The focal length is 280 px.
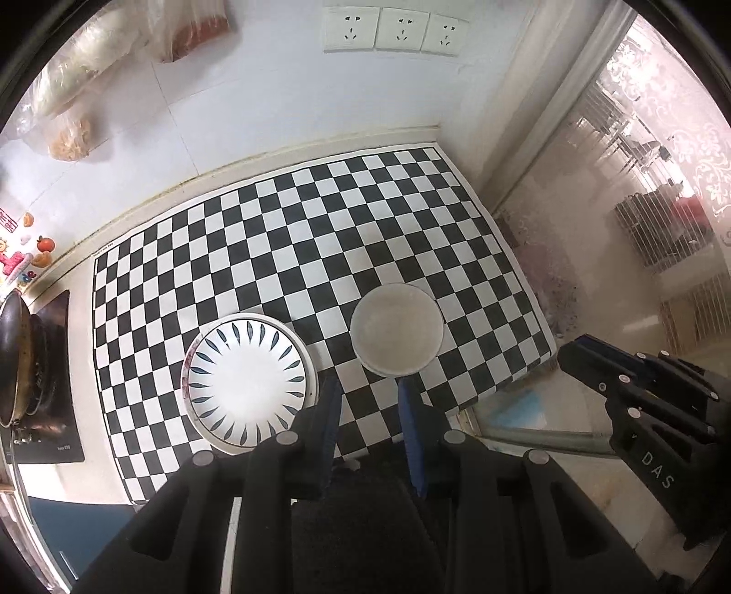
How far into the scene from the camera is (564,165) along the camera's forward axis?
38.0cm

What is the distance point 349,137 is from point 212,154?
277 millimetres

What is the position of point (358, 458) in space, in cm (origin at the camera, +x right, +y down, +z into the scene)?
(-1.2, 21.4, 36.3)

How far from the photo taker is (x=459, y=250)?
0.48 m

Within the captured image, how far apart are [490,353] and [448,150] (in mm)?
482

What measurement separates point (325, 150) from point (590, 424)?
89.0cm

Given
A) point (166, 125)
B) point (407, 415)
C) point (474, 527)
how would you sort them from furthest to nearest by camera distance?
point (166, 125) → point (407, 415) → point (474, 527)

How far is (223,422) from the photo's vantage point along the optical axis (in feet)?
1.08

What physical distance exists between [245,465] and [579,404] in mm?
754

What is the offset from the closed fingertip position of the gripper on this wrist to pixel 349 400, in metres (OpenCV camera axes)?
(-0.026, 0.096, 0.257)

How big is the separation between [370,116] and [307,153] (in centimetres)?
15.0

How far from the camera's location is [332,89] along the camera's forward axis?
375 mm

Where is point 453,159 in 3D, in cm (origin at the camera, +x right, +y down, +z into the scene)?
(20.8, -36.3, 58.2)

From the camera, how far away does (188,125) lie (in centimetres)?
31.8

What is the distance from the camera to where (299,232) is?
0.46 meters

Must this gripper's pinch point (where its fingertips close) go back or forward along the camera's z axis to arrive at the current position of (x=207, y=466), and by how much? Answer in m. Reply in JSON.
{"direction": "back", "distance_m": 0.071}

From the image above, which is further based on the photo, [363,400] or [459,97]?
[459,97]

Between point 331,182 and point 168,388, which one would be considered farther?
point 331,182

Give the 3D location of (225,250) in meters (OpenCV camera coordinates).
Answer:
(-0.248, -0.104, 0.436)

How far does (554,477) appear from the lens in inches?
2.13

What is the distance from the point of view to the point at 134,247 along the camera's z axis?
416 mm

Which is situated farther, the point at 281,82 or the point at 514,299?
the point at 514,299

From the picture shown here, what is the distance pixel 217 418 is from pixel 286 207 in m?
0.37

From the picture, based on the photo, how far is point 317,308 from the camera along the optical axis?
42.4 cm

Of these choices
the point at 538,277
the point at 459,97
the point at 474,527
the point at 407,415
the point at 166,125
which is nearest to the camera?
the point at 474,527

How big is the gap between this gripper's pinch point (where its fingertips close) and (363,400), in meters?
0.28

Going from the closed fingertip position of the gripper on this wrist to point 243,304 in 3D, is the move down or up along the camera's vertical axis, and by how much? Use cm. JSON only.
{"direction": "up", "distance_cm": 4.4}
